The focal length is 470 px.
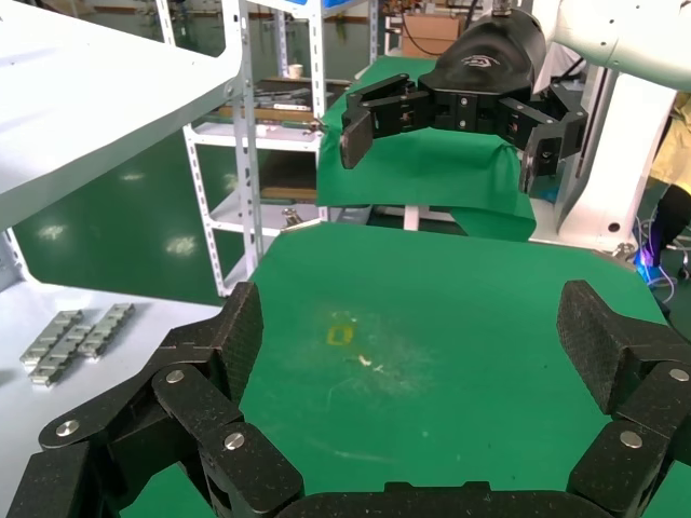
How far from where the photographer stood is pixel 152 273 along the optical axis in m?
2.054

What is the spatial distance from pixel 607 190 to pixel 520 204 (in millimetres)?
654

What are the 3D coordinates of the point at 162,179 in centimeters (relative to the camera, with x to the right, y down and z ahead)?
(-106.3, -46.3, 281.3)

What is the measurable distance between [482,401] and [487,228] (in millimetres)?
931

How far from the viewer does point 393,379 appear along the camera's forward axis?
53.4 cm

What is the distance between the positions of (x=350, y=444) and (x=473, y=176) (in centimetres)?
106.0

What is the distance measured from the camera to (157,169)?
9.599 ft

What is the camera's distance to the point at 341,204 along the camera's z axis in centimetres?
142.1

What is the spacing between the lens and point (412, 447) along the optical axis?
1.513ft

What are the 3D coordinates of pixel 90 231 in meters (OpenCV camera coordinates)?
(-1.220, -0.131, 2.324)

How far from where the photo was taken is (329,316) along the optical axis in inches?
24.56

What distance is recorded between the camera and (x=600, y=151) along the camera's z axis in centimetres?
164.7

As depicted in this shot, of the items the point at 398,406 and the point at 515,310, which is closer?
the point at 398,406

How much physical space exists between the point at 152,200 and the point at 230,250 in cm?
76.2

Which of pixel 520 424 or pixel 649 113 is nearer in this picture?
pixel 520 424

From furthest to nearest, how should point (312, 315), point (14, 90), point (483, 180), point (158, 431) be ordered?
1. point (483, 180)
2. point (312, 315)
3. point (14, 90)
4. point (158, 431)

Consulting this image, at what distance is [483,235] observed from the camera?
4.527ft

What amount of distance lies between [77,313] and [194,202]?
190.0 cm

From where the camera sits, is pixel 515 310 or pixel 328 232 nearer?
pixel 515 310

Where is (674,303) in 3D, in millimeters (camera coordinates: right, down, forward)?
(1460, 199, 1980)

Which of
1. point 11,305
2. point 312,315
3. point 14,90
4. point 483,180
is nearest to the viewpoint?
point 14,90

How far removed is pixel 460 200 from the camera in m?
1.364

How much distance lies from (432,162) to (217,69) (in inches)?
32.42
